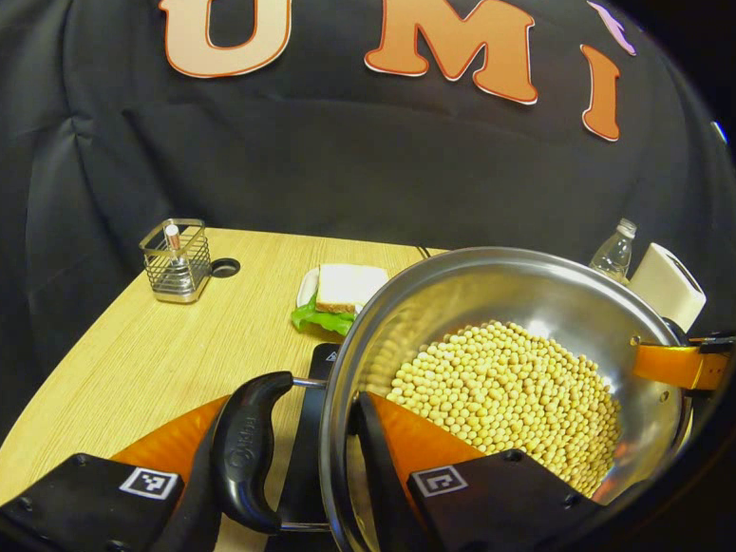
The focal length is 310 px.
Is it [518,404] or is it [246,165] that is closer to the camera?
[518,404]

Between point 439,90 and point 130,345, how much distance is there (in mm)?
652

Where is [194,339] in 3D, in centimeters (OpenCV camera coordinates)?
(-24.0, 10.7, 36.4)

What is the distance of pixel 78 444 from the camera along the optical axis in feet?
0.565

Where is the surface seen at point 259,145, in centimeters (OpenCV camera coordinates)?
(-17.7, -25.9, 45.2)

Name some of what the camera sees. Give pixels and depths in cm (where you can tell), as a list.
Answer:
- pot [509,385]: 19.3 cm
- induction cooktop [305,451]

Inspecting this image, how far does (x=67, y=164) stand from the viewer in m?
0.373

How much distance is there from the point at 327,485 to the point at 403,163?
527 millimetres

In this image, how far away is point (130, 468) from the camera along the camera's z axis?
0.051 meters

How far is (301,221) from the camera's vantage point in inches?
23.93

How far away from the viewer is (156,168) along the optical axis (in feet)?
1.512

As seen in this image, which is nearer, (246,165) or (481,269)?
(481,269)

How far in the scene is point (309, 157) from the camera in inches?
18.99

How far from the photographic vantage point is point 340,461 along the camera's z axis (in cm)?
9.3

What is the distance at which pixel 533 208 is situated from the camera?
57.5 centimetres

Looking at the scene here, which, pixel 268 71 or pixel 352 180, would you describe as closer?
pixel 268 71

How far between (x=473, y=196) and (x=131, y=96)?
0.694 m

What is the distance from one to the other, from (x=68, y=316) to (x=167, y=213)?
1.346 feet
